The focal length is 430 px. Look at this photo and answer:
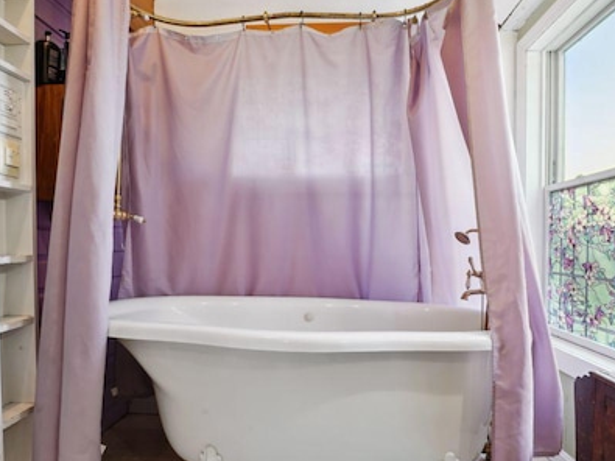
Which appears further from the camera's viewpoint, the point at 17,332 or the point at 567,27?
the point at 567,27

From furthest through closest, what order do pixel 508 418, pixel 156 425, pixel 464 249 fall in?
1. pixel 156 425
2. pixel 464 249
3. pixel 508 418

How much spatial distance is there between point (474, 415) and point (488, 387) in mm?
98

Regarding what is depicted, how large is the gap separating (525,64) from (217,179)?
1581 millimetres

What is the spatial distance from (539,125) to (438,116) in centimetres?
63

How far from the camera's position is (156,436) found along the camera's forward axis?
6.71 feet

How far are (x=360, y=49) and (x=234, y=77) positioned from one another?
1.92ft

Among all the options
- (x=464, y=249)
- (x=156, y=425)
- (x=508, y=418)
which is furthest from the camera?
(x=156, y=425)

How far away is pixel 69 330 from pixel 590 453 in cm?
147

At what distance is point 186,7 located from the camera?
8.05ft

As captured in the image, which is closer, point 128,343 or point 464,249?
point 128,343

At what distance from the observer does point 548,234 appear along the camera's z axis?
204 centimetres

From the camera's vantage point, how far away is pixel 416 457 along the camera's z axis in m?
1.33

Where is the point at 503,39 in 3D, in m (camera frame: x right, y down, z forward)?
(0.99, -0.95, 2.19)

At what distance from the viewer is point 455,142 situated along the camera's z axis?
181cm

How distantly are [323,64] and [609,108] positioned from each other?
1193mm

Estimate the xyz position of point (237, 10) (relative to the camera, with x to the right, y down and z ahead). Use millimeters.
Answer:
(-378, -1195, 2436)

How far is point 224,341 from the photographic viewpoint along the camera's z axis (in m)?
1.27

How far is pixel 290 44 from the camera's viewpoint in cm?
201

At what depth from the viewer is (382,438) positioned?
132 centimetres

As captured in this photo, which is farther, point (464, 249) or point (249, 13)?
point (249, 13)

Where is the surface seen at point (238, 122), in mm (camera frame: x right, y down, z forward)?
(-313, -494, 2036)

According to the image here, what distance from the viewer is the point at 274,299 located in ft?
6.37
